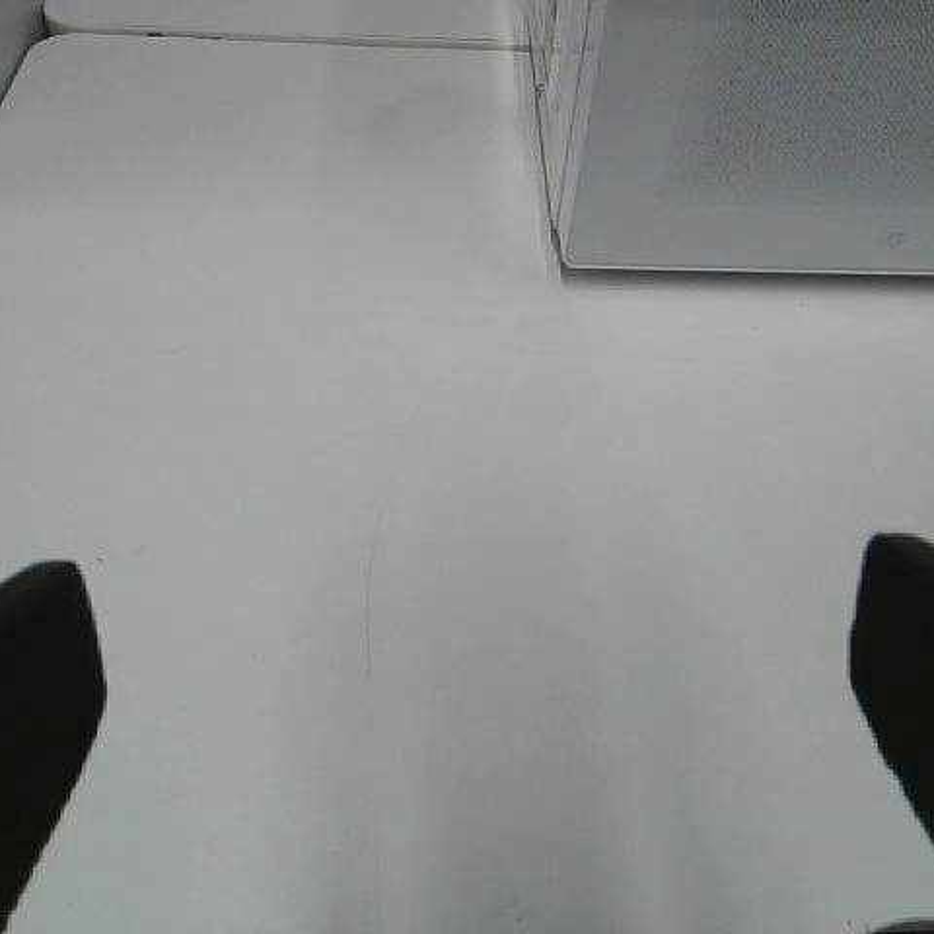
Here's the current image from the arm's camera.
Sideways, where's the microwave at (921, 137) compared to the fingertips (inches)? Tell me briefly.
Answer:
8.6 in right or so.
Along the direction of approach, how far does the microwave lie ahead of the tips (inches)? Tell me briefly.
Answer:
Looks like 15.0 in.
